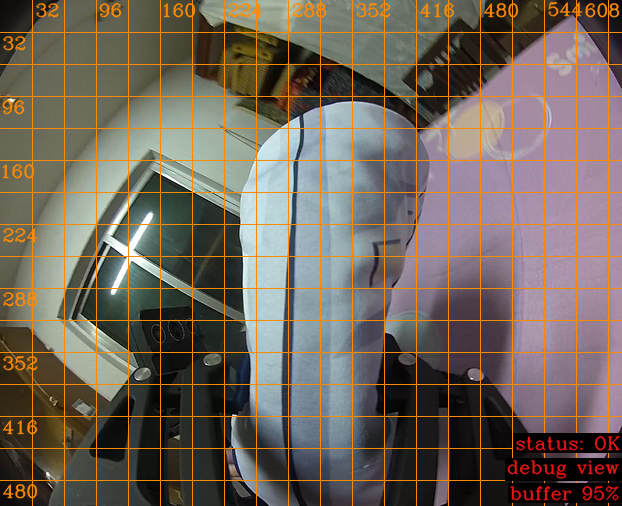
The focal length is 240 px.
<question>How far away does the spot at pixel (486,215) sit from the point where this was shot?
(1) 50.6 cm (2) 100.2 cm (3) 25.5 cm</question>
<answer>3</answer>
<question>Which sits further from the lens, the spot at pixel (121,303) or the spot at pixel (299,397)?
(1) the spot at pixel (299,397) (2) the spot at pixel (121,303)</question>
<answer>2</answer>
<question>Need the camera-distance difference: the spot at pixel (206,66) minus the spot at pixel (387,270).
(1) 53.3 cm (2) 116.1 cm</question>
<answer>2</answer>
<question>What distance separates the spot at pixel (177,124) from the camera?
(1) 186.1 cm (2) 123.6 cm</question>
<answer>2</answer>
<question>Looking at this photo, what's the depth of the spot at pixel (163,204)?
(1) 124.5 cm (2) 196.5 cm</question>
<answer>1</answer>
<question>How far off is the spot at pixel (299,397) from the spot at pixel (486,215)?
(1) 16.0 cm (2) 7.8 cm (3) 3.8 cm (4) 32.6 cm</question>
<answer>4</answer>
